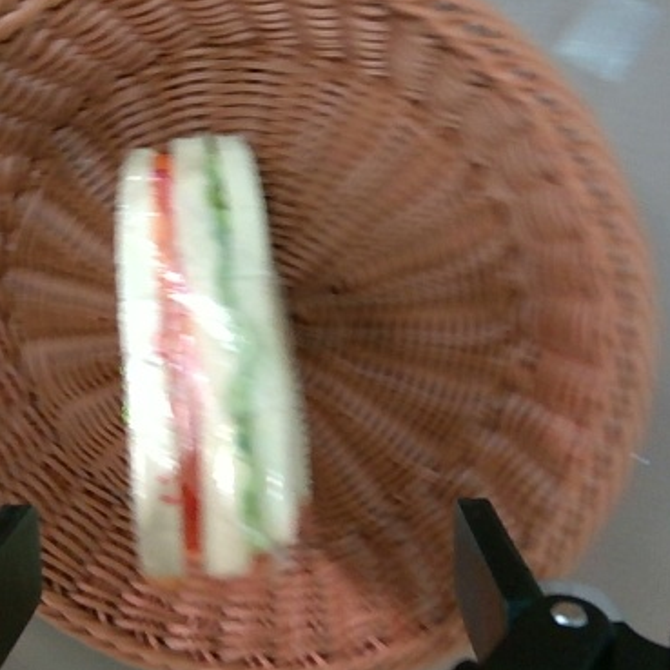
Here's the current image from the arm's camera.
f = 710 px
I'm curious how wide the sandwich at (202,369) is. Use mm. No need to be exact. Around 52 mm
